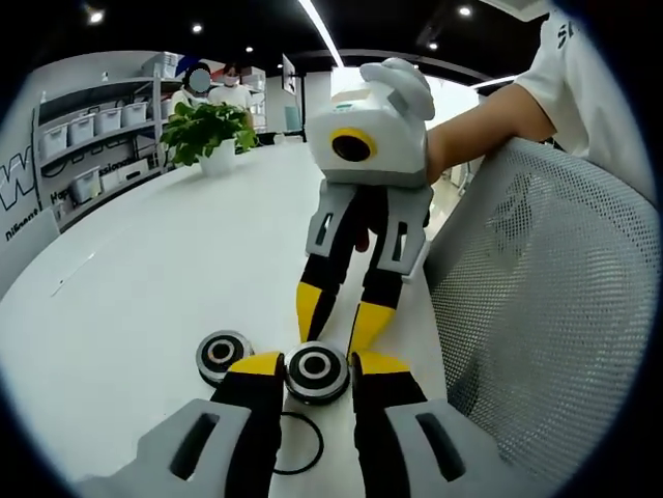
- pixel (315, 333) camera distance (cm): 15.4
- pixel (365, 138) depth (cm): 11.0
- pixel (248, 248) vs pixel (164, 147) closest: pixel (248, 248)
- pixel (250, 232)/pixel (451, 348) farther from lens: pixel (250, 232)
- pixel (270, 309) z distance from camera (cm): 18.6
